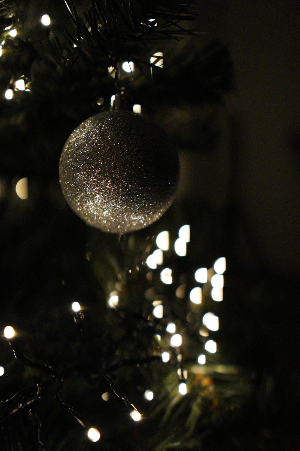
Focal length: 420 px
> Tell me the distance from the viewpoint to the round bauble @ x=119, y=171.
20.6 cm
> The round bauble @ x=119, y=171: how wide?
6.2 cm
